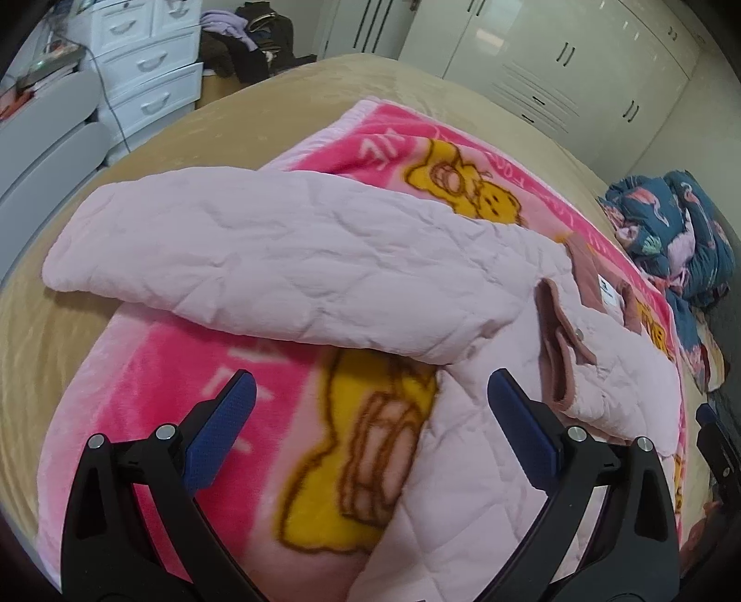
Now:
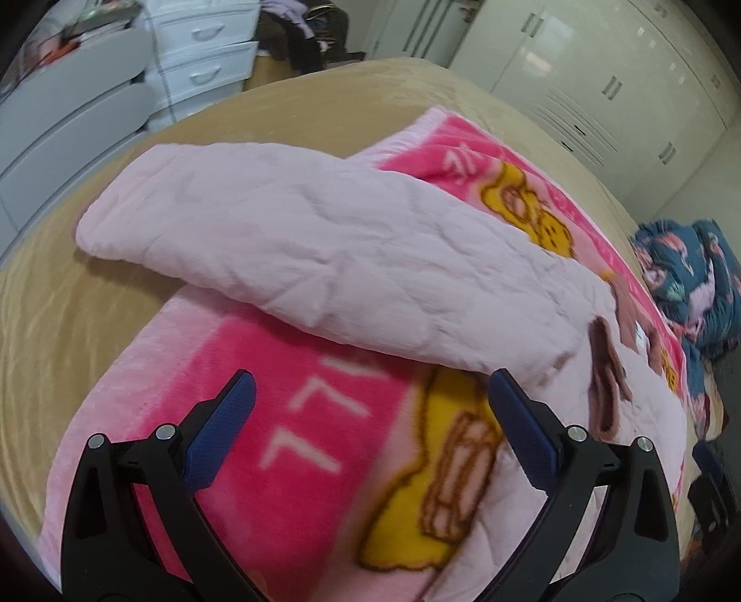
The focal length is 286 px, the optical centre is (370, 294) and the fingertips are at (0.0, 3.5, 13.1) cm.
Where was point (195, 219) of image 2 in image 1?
[121, 247]
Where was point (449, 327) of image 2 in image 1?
[332, 308]
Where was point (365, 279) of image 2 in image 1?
[248, 274]
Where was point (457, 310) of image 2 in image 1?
[343, 291]
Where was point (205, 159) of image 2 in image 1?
[133, 193]
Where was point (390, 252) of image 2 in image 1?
[276, 247]
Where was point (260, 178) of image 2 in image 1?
[172, 203]
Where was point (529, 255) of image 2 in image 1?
[446, 226]
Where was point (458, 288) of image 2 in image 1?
[347, 269]
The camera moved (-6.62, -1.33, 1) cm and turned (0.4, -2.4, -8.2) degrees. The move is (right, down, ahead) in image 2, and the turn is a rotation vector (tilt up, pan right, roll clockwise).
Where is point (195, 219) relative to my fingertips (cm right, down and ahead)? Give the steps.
Match in image 1: (121, 247)
Lens distortion: too large to triangulate
Depth: about 15.6 cm
Right of the camera: about -11.3 cm
Down from the camera: about -4.9 cm
From the fingertips = (right, down, depth) - fingertips = (-11.3, -4.9, 15.6) - (0.0, 3.5, 13.1) = (-11.3, -8.4, 2.5) cm
Is that point where the fingertips would close? no
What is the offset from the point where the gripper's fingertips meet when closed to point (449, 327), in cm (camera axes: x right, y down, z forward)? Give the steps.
Match in image 1: (332, 308)
Lens distortion: small
With the camera's turn undone = (332, 308) rotated by (-0.4, 2.4, 8.2) degrees = (342, 305)
Parallax in x = 342 - 449 = -107 px
Pixels from centre = 342 - 370 = -28 px
Depth = (focal length * move right - pixels from centre * move ahead) / parallax = (286 * (-6.62) - (-28) * 1) / (-107) = (-1893.32 - (-28)) / (-107) = -1865.32 / (-107) = 17.4 cm
Right of the camera: about 5.0 cm
Down from the camera: about 2.1 cm
From the fingertips = (right, down, depth) - fingertips = (5.0, 2.1, 17.4) - (0.0, 3.5, 13.1) = (5.0, -1.4, 4.3) cm
Is that point where the fingertips would close? no
